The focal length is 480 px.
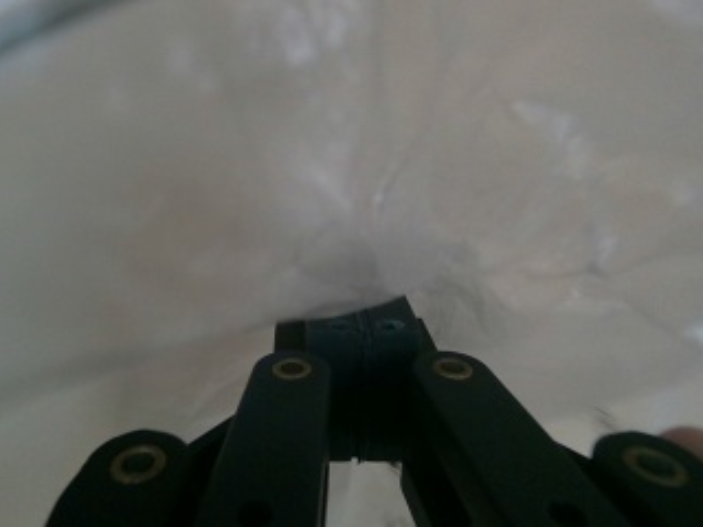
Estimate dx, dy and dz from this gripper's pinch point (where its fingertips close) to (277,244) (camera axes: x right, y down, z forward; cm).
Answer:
(-2.5, -1.3, 6.3)

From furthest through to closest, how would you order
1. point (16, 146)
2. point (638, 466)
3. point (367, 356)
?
point (16, 146) > point (367, 356) > point (638, 466)

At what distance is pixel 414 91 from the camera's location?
184mm

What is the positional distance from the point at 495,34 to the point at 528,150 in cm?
4.9

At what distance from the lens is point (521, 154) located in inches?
7.55

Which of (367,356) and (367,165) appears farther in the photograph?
(367,165)

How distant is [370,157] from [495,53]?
6.7 cm

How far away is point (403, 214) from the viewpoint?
18.3 centimetres

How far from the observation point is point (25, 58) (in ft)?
0.500

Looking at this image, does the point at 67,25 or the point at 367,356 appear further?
the point at 67,25

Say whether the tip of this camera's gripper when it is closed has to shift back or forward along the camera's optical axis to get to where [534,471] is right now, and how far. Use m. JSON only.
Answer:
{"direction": "back", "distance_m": 0.059}

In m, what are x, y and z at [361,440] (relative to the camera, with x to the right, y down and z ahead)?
(0.001, 0.030, 0.083)

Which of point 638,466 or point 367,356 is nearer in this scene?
point 638,466

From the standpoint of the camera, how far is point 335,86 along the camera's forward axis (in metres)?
0.176

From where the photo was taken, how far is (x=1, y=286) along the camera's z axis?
15.4cm

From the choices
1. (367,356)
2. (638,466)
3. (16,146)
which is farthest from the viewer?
(16,146)

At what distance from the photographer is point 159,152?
16.6 centimetres

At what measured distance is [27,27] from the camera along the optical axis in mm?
152

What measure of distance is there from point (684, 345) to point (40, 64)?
273 mm

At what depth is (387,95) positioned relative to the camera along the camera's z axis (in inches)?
7.12

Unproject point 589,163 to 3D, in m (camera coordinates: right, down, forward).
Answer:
(0.095, -0.040, 0.201)

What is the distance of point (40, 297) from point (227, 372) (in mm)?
72

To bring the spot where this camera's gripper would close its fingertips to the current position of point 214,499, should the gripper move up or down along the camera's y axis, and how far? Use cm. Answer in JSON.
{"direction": "down", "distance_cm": 1.8}

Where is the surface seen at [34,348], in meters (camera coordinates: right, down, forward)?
(-0.112, 0.030, 0.158)

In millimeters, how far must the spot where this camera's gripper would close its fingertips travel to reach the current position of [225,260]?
75

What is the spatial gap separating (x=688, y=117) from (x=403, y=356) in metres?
0.201

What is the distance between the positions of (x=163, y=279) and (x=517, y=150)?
14.3cm
